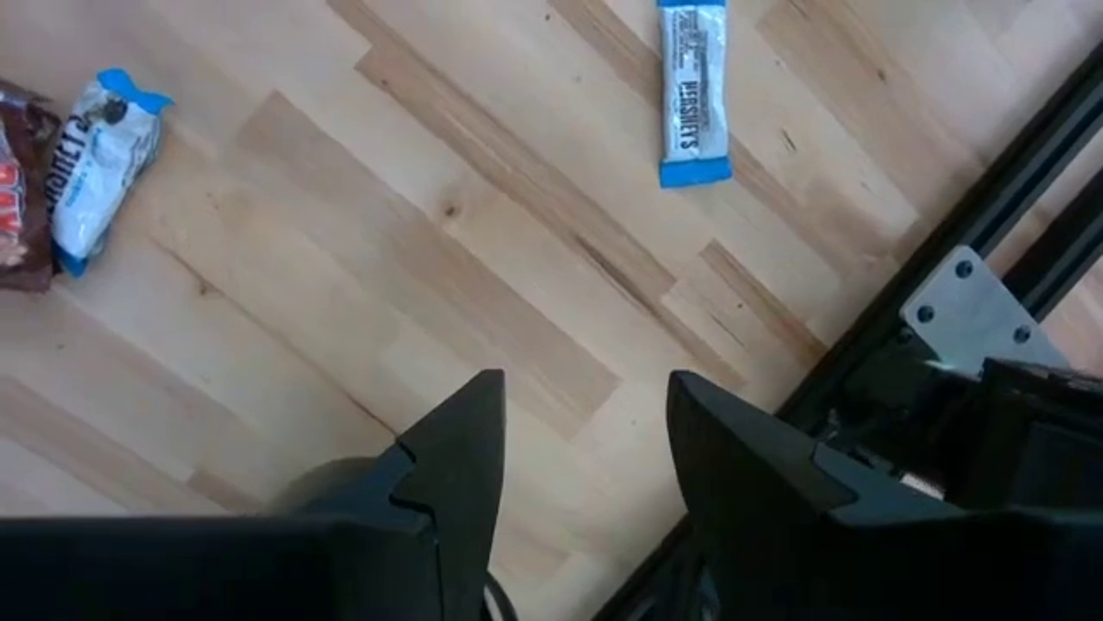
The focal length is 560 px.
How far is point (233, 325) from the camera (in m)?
0.264
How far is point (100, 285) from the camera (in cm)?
25.2
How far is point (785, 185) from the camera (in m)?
0.292
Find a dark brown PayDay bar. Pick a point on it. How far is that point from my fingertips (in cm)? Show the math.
Where the fingertips would meet: at (603, 402), depth: about 10.9 cm
Dark brown PayDay bar: at (28, 123), depth: about 21.8 cm
Forward = object depth - fingertip depth = 21.8 - 10.9 = 10.9 cm
Right of the fingertips: about -21.4 cm
Down from the fingertips: about -9.0 cm
Total distance = sqrt(forward^2 + right^2 + down^2) = sqrt(10.9^2 + (-21.4)^2 + (-9.0)^2) = 25.6 cm
